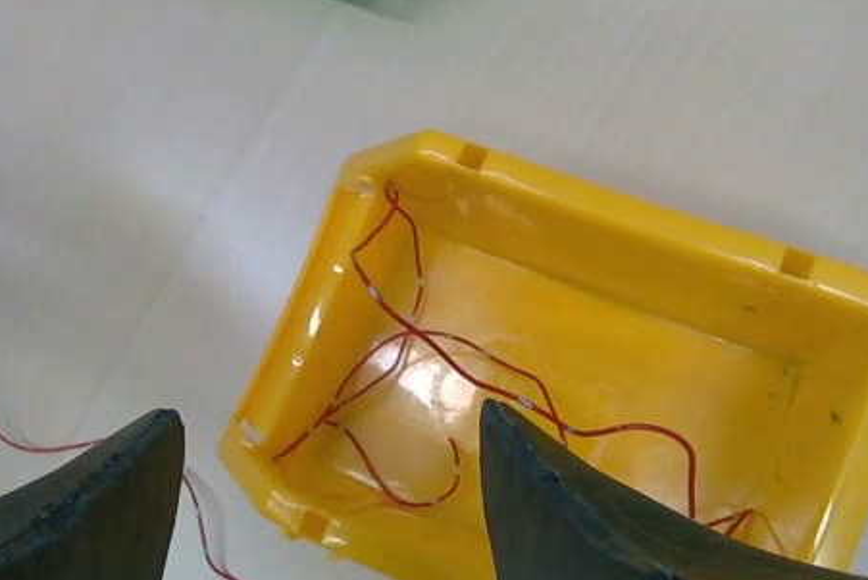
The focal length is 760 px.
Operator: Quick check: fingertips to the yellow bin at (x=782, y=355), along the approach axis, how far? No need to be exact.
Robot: 7 cm from the fingertips.
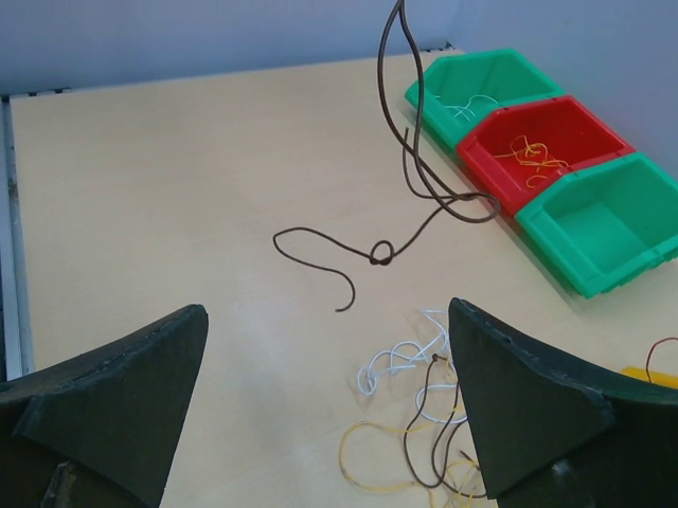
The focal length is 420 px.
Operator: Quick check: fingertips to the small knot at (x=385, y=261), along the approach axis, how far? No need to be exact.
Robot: 20 cm from the fingertips.
